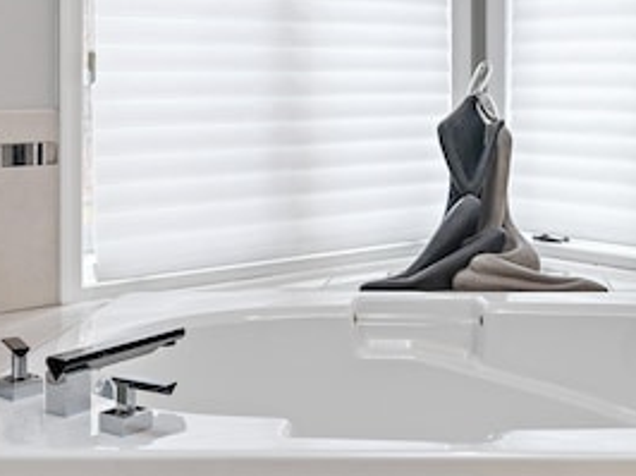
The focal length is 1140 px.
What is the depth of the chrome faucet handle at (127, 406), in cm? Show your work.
Opposite edges: (100, 389), (174, 389)
Actual size: about 10.6 cm
Size in the image = 174 - 100 = 74 px
Depth = focal length * actual size / size in the image = 1140 * 10.6 / 74 = 163.3 cm
